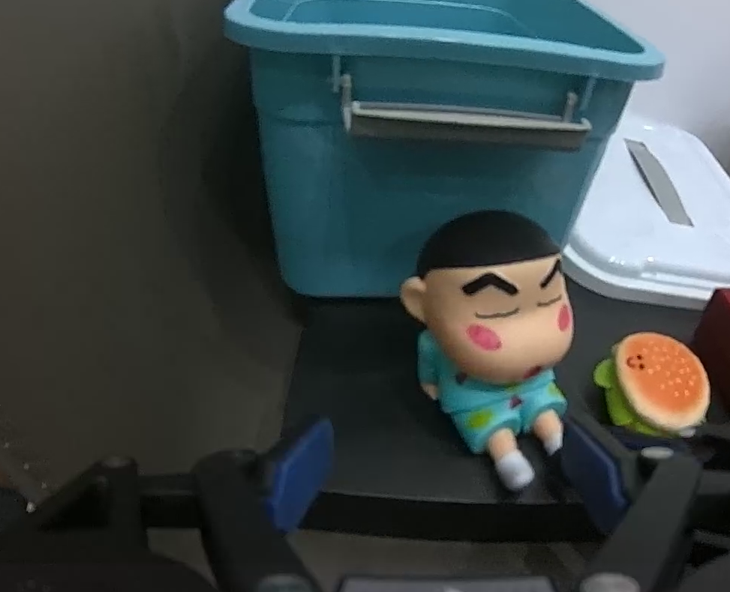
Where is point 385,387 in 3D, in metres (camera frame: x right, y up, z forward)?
(0.009, -0.043, 0.258)

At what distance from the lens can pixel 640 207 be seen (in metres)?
0.359

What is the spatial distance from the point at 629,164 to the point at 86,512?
17.58 inches

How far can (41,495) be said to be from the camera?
0.451 ft

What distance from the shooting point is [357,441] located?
0.236m

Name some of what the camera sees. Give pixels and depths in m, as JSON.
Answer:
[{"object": "cartoon boy figurine", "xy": [490, 336], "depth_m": 0.201}, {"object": "white lid", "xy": [670, 224], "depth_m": 0.347}, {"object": "teal bin", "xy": [437, 127], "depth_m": 0.185}, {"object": "toy hamburger", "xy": [659, 381], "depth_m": 0.226}]

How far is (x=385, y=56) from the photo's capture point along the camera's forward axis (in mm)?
191

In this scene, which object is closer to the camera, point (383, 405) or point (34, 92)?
point (34, 92)

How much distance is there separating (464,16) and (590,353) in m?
0.298

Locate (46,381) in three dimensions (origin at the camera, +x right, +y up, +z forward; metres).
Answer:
(-0.099, -0.026, 0.149)

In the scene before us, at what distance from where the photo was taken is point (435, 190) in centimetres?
24.7

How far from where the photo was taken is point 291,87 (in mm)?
210

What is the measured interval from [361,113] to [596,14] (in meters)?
0.178

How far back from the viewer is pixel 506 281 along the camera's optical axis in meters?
0.197

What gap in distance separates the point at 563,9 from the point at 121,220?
28.6 cm

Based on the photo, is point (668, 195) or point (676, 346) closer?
point (676, 346)

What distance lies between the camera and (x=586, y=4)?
27.4 cm

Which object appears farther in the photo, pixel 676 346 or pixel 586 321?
pixel 586 321
